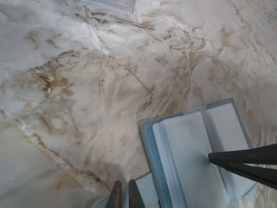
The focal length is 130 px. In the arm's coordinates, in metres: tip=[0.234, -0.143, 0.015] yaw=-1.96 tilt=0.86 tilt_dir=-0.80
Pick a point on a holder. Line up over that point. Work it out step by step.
Holder: pixel (147, 137)
Going straight down, the gripper lands at: (121, 185)
Error right in the picture ~ 0.023 m
Error up in the picture ~ 0.035 m
Picture right, in the arm's axes = (cos(yaw), sin(yaw)) = (cos(-1.96), sin(-1.96)) = (-0.379, -0.925)
Picture up, in the arm's axes = (-sin(yaw), cos(yaw)) = (0.925, -0.379)
Move = error right * picture right + error up * picture up = 0.023 * (-0.379, -0.925) + 0.035 * (0.925, -0.379) = (0.024, -0.035) m
Goal = tip + move = (0.234, -0.143) + (0.024, -0.035) = (0.258, -0.178) m
Distance to move = sqrt(0.024**2 + (-0.035)**2) = 0.042 m
Lined up to begin with (within 0.02 m)? 0.042 >= 0.02, so no
